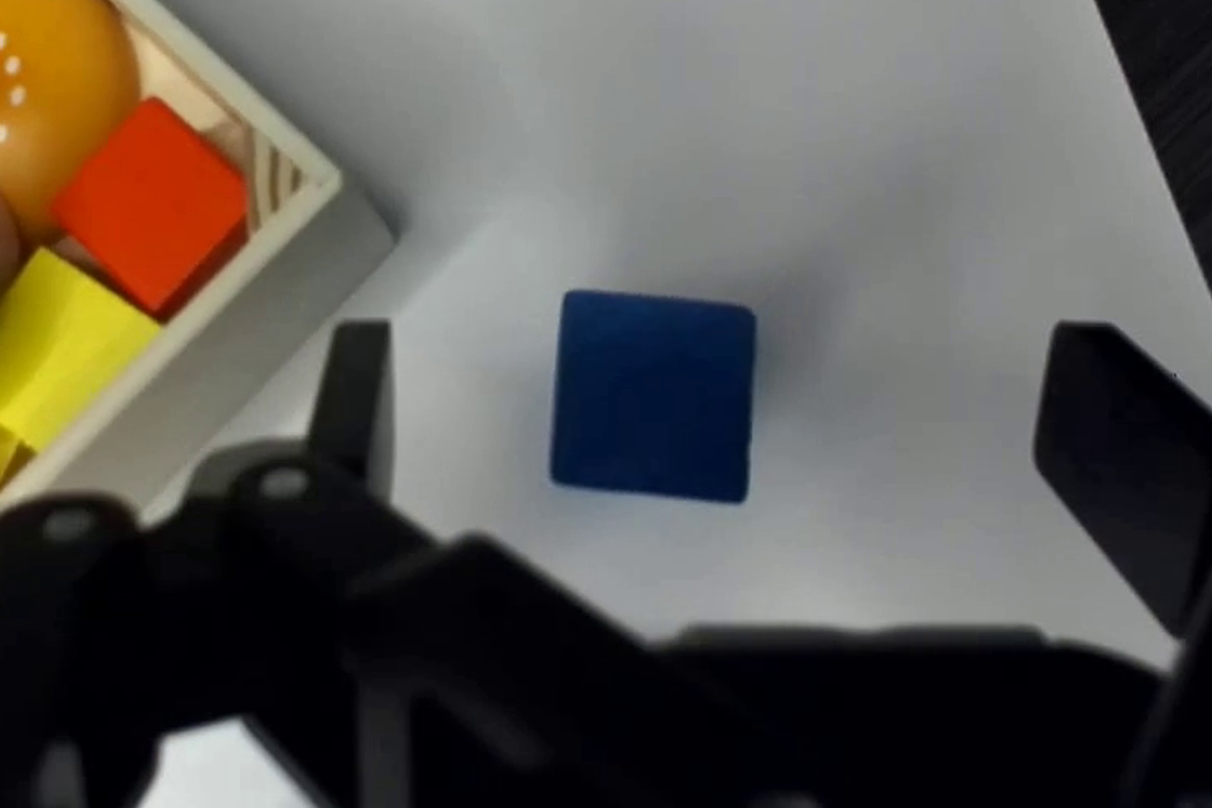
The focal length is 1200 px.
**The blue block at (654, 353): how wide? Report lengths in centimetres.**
2.9cm

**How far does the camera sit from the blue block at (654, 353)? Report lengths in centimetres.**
17.9cm

